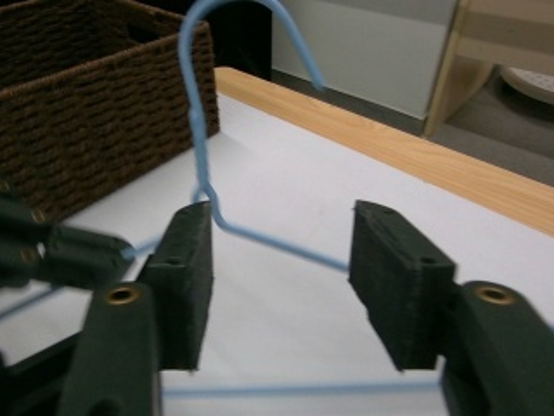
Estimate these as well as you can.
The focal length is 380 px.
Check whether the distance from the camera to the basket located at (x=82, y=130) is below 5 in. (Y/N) N
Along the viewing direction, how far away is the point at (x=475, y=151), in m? 1.405 m
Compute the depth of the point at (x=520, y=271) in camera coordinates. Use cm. 28.7 cm
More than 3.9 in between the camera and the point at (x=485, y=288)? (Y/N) N
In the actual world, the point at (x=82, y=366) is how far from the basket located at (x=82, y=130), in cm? 30.3 cm
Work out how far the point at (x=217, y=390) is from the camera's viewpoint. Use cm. 22.5 cm
